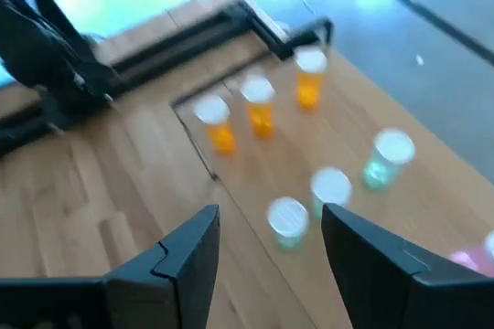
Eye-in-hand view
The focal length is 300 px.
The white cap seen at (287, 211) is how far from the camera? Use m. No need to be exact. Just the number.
0.21
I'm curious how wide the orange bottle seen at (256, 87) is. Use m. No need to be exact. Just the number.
0.02
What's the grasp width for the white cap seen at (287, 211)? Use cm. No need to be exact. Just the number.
3
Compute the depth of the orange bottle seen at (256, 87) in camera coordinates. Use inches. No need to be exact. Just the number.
10
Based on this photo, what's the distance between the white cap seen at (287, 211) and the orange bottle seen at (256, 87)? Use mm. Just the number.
114
